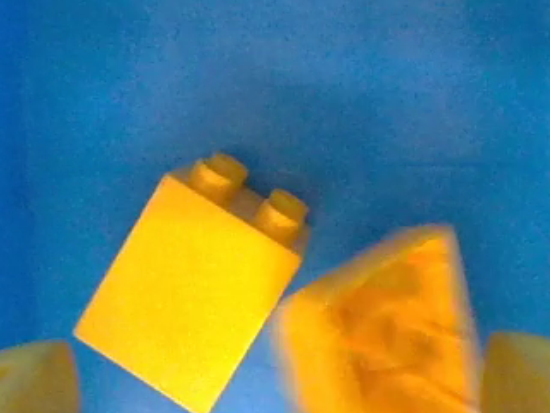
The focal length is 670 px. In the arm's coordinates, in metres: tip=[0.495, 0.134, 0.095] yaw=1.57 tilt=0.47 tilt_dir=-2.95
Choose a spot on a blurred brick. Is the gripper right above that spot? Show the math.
Blurred brick: at (389, 383)
Going straight down, the gripper lands at: (305, 270)
Gap right in the picture ≈ 0.017 m
Gap up in the picture ≈ -0.015 m
Picture right, in the arm's axes = (cos(yaw), sin(yaw)) = (cos(1.57), sin(1.57)) = (0.001, 1.000)
Picture up, in the arm's axes = (-sin(yaw), cos(yaw)) = (-1.000, 0.001)
Move = gap right × picture right + gap up × picture up = 0.017 × (0.001, 1.000) + (-0.015) × (-1.000, 0.001) = (0.015, 0.017) m
New position = tip + move = (0.495, 0.134) + (0.015, 0.017) = (0.510, 0.151) m
Length of the move = √(0.015² + 0.017²) = 0.023 m
Lined up (within 0.02 m)? 0.023 ≥ 0.02, so no
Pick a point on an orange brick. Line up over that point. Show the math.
Orange brick: at (189, 287)
Going straight down, the gripper lands at: (305, 270)
Gap right in the picture ≈ -0.021 m
Gap up in the picture ≈ 0.003 m
Picture right, in the arm's axes = (cos(yaw), sin(yaw)) = (cos(1.57), sin(1.57)) = (0.001, 1.000)
Picture up, in the arm's axes = (-sin(yaw), cos(yaw)) = (-1.000, 0.001)
Move = gap right × picture right + gap up × picture up = -0.021 × (0.001, 1.000) + 0.003 × (-1.000, 0.001) = (-0.003, -0.021) m
New position = tip + move = (0.495, 0.134) + (-0.003, -0.021) = (0.492, 0.113) m
Length of the move = √((-0.003)² + (-0.021)²) = 0.021 m
Lined up before the move (within 0.02 m)? 0.021 ≥ 0.02, so no
